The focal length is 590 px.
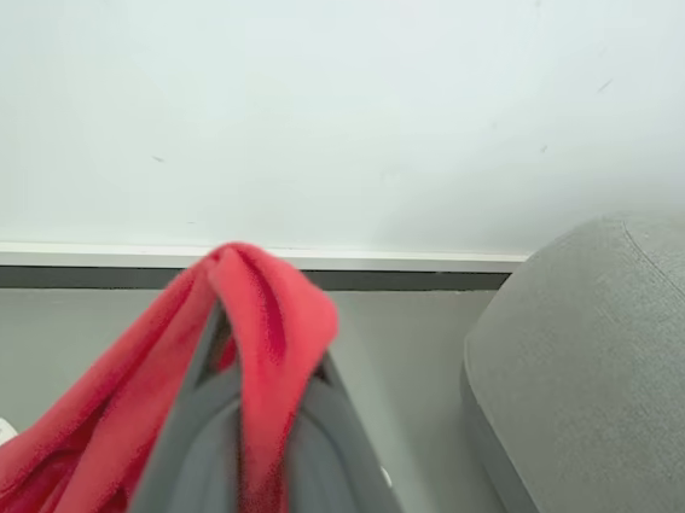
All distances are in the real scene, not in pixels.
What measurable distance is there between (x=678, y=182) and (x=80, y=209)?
84.8cm

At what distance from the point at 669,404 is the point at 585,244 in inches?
6.17

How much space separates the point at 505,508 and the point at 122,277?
0.504 meters

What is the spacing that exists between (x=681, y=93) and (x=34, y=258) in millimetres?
829

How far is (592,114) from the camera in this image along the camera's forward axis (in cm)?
78.7

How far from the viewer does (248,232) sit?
2.406 ft

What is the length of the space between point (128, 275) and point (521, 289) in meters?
0.452

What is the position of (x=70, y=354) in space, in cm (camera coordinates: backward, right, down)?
(-63.1, -30.6, 11.1)

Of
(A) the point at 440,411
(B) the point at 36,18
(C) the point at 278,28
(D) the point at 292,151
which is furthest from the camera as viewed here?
(A) the point at 440,411

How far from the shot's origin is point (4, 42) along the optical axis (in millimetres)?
482

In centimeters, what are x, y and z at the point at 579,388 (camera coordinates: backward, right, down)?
(-53.6, 19.8, 11.1)

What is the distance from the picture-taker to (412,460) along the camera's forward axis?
69.4cm

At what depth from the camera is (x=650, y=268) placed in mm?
523

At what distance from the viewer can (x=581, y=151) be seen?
0.830 metres

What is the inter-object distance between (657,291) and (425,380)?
0.346 meters

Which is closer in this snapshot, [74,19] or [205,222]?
[74,19]

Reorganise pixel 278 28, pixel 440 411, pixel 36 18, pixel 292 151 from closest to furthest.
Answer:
pixel 36 18 → pixel 278 28 → pixel 292 151 → pixel 440 411

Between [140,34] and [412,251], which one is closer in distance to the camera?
[140,34]

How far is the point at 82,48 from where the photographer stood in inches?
20.10

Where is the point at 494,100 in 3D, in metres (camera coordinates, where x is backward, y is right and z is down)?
(-0.720, 0.175, -0.183)

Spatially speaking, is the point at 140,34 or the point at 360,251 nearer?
the point at 140,34

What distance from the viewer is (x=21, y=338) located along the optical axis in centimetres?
62.3

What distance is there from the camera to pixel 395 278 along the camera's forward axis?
35.08 inches
